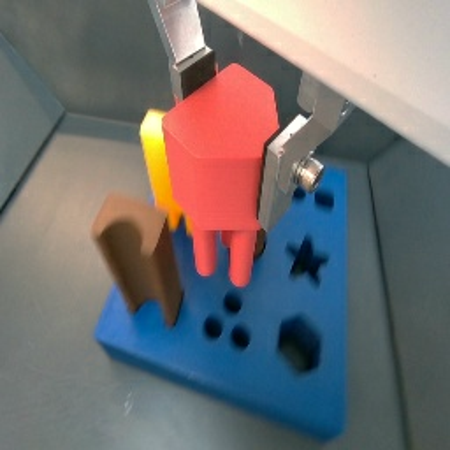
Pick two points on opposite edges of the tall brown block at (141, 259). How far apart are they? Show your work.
Real span ≈ 5.0 cm
Edge pixels: (109, 266), (173, 253)
Apparent span = √((173 − 109)² + (266 − 253)²) = 65 px
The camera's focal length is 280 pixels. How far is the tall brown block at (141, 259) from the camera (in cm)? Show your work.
Distance = focal length × real span ÷ apparent span = 280 × 5.0 ÷ 65 = 21.5 cm
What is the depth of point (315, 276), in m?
0.322
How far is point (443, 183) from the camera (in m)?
0.312
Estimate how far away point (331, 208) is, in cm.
33.7
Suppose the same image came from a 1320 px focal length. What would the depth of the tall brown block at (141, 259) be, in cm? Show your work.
Distance = focal length × real span ÷ apparent span = 1320 × 5.0 ÷ 65 = 101.5 cm
